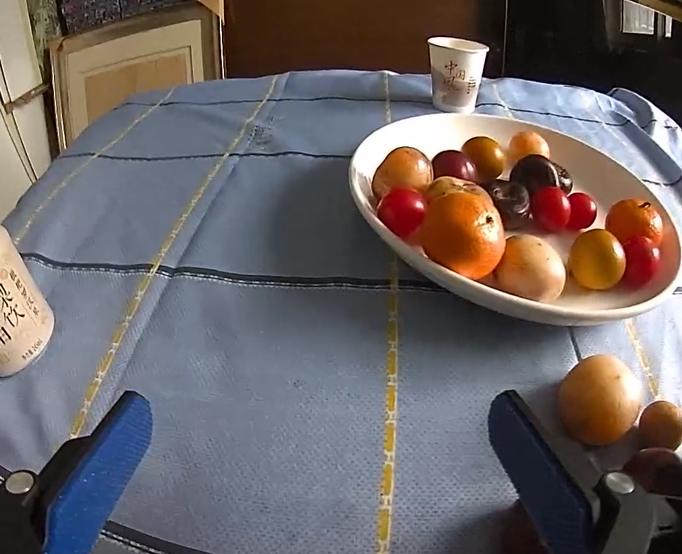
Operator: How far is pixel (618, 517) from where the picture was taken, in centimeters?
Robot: 5.6 centimeters
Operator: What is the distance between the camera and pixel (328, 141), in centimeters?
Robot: 39.6 centimeters
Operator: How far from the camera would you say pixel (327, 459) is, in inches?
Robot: 6.7 inches
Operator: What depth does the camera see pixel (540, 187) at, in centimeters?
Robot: 27.6 centimeters
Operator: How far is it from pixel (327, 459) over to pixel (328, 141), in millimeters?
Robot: 311 millimeters
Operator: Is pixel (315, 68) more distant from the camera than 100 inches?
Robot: No
